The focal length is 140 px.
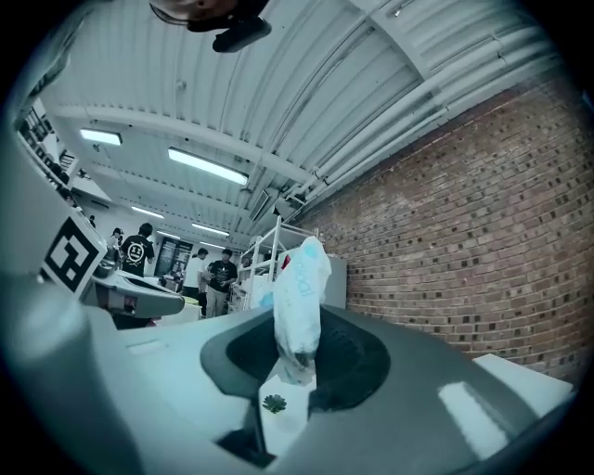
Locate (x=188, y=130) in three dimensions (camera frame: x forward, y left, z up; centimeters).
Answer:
(119.2, 132.4, 127.9)

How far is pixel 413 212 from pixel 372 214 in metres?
0.39

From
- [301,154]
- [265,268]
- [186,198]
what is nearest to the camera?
[301,154]

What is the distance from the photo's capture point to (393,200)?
3.521 feet

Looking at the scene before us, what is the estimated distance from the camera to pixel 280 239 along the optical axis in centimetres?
196.8

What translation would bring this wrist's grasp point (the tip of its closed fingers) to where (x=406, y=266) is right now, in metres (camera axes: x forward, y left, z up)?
(0.765, -0.808, -0.180)

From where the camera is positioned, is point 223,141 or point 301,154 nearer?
point 223,141

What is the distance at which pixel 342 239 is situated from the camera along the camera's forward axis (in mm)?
1528

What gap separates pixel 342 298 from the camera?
3.851 feet

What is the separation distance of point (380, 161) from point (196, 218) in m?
4.99

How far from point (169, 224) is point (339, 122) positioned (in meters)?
5.79

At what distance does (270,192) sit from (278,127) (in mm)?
1099

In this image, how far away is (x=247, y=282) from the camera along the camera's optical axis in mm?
2517

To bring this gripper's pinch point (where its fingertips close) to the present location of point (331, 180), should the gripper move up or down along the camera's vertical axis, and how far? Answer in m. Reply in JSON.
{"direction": "up", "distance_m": 0.723}

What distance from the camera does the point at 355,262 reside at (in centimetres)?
129.9

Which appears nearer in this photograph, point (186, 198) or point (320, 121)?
point (320, 121)

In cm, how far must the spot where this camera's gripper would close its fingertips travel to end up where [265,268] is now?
209.7

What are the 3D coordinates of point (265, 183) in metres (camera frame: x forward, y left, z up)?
(2.345, 0.565, 0.923)

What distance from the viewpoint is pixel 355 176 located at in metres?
1.54

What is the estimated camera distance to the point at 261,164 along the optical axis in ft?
5.67

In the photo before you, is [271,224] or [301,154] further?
[271,224]

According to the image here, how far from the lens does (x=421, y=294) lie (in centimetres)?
71.7

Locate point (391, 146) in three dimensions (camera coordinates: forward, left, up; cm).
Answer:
(102.4, -86.7, 83.2)

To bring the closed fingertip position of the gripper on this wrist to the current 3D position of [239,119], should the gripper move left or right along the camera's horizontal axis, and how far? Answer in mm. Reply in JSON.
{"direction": "left", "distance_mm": 662}

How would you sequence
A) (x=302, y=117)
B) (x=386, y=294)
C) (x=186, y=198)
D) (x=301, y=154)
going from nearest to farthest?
(x=386, y=294)
(x=302, y=117)
(x=301, y=154)
(x=186, y=198)

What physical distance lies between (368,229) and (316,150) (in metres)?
1.22

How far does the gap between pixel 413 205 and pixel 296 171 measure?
4.937 feet
